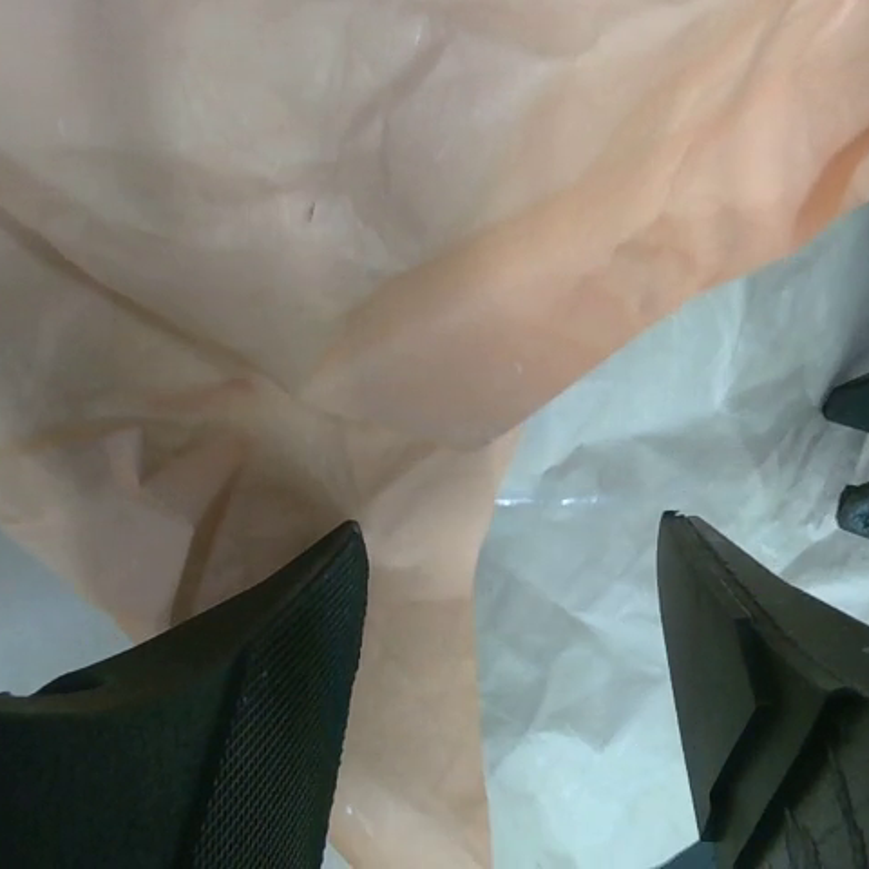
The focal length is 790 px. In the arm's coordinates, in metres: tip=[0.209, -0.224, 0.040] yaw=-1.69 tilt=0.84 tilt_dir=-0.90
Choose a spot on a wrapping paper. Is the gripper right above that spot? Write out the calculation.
Wrapping paper: pixel (201, 252)
Going straight down, the gripper lands at: (447, 495)
Gap right in the picture ≈ -0.046 m
Gap up in the picture ≈ 0.053 m
Picture right, in the arm's axes = (cos(yaw), sin(yaw)) = (cos(-1.69), sin(-1.69)) = (-0.119, -0.993)
Picture up, in the arm's axes = (-sin(yaw), cos(yaw)) = (0.993, -0.119)
Move = gap right × picture right + gap up × picture up = -0.046 × (-0.119, -0.993) + 0.053 × (0.993, -0.119) = (0.058, 0.039) m
New position = tip + move = (0.209, -0.224) + (0.058, 0.039) = (0.267, -0.185) m
Length of the move = √(0.058² + 0.039²) = 0.070 m
Lined up (within 0.02 m)? 0.070 ≥ 0.02, so no
